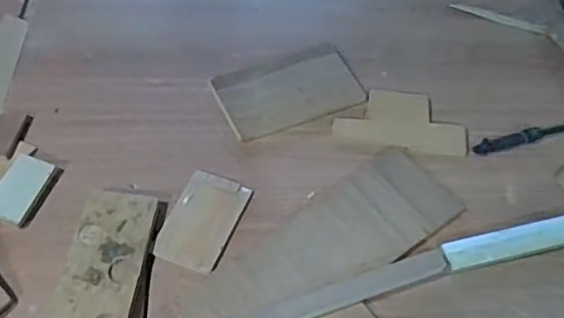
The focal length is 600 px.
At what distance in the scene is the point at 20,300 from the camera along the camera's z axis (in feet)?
2.358

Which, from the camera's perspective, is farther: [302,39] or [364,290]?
[302,39]

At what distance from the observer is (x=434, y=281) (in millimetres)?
758

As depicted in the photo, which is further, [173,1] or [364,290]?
[173,1]

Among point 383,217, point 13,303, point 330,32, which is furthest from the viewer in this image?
point 330,32

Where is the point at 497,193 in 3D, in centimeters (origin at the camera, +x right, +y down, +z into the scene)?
(29.8, 4.8, 83.4)

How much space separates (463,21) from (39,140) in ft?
2.397

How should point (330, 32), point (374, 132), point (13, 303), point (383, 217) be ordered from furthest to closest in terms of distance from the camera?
point (330, 32) → point (374, 132) → point (383, 217) → point (13, 303)

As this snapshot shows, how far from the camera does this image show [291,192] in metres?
0.828

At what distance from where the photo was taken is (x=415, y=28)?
1040mm

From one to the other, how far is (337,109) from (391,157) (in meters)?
0.115

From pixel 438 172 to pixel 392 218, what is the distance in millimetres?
106

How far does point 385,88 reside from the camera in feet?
3.141

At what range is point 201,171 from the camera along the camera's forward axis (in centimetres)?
84.9

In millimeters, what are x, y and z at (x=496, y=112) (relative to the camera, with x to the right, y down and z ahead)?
(337, -73, 945)

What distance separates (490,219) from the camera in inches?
32.52

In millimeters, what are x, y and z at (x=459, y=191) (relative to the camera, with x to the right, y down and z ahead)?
(247, 46, 838)

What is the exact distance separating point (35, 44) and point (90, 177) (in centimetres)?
29.9

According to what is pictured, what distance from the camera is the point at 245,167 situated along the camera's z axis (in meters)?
0.856

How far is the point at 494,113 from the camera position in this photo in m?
0.943

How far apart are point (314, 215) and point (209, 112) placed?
235 mm

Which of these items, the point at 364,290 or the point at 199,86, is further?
the point at 199,86

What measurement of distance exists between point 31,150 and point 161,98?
0.201 m
